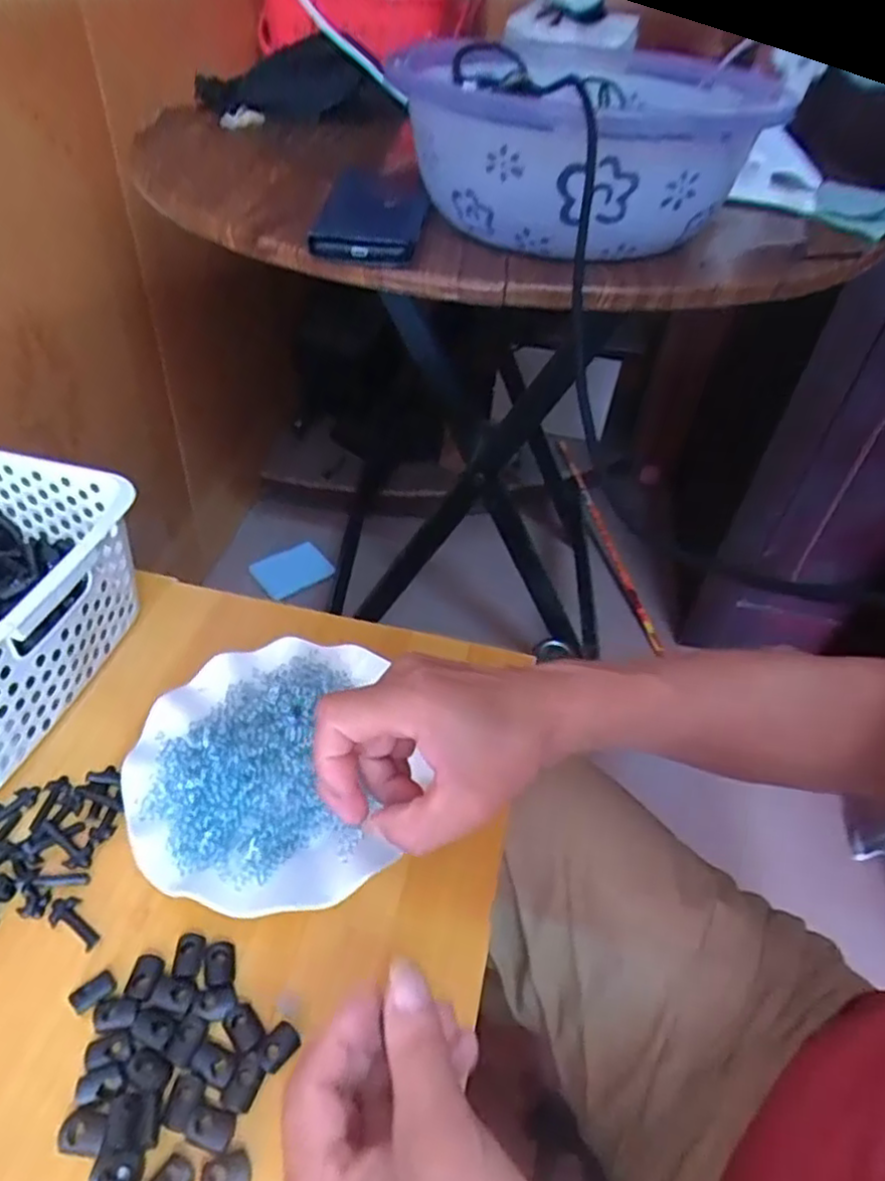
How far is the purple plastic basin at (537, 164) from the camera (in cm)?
52.0
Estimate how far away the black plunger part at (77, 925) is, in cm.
36.4
